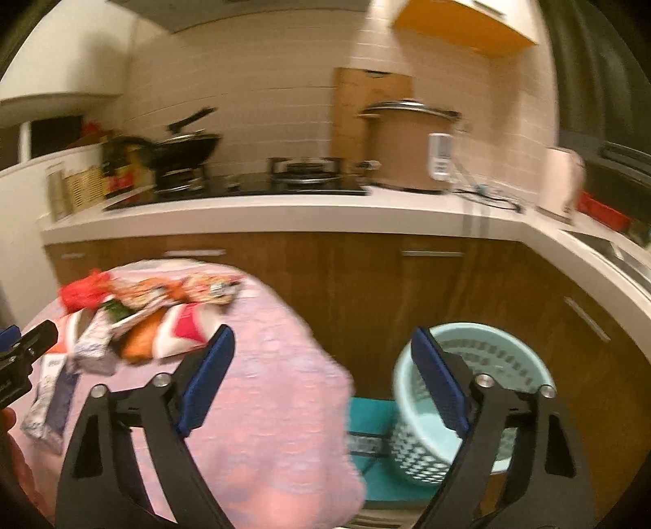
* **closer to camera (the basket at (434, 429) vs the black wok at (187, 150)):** The basket.
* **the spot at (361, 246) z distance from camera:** 480 mm.
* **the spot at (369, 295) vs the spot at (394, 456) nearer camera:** The spot at (394, 456).
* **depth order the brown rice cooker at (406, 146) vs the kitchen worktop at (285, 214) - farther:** The brown rice cooker.
